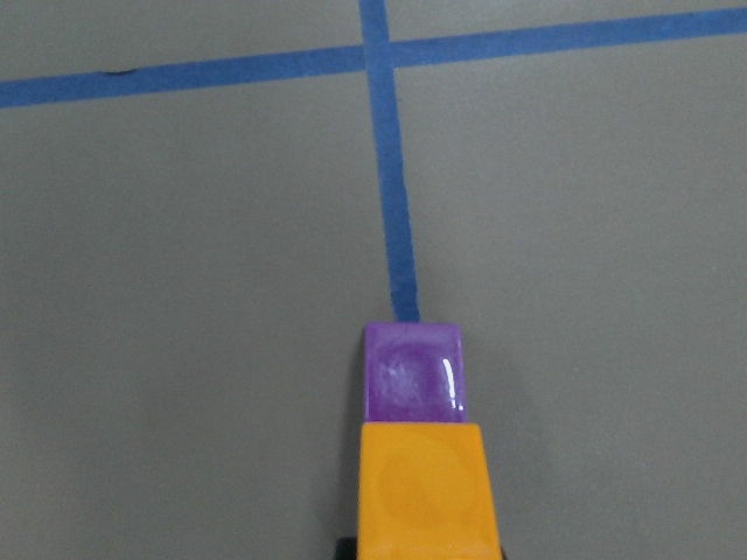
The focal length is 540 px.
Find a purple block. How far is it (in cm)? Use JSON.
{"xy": [413, 370], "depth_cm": 17.4}
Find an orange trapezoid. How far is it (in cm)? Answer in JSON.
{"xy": [428, 489], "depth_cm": 13.7}
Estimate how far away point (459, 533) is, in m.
0.130
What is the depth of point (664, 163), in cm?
20.2
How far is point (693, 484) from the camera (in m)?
0.195
